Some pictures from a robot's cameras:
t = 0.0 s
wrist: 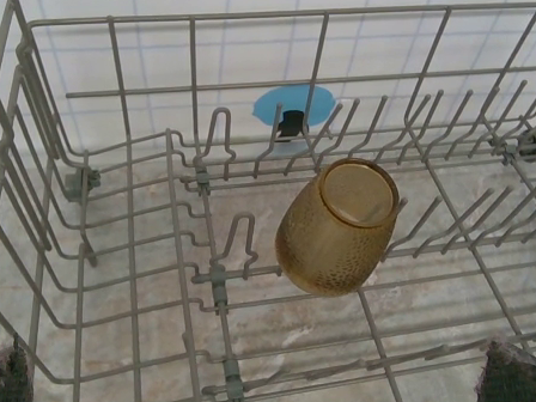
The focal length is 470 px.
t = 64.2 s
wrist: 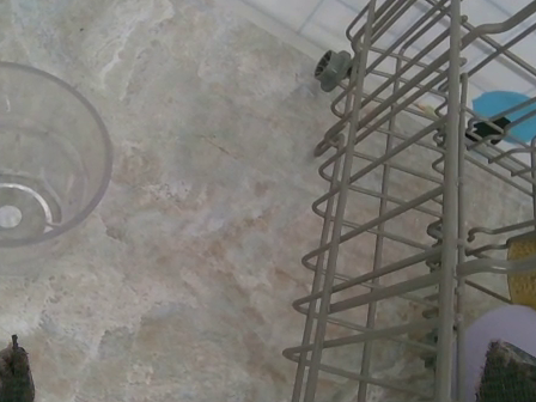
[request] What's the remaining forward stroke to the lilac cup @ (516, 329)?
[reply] 150 millimetres
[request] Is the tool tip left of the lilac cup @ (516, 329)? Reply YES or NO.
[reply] YES
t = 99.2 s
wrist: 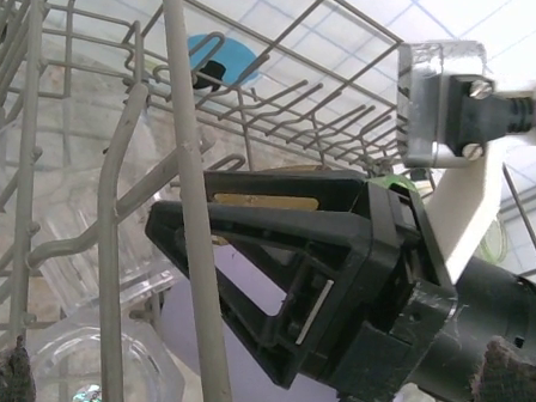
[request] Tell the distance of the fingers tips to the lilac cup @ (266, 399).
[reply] 138 millimetres
